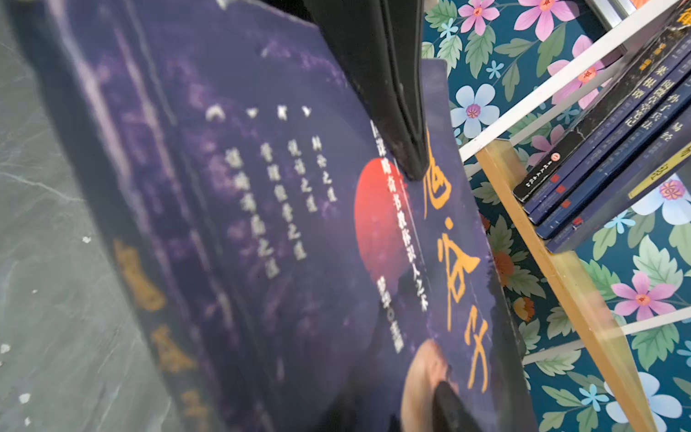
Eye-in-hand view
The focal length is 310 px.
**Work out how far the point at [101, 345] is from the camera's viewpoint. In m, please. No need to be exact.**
0.20 m.

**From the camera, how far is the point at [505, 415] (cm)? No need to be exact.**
13 cm.

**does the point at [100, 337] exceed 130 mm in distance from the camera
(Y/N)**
Y.

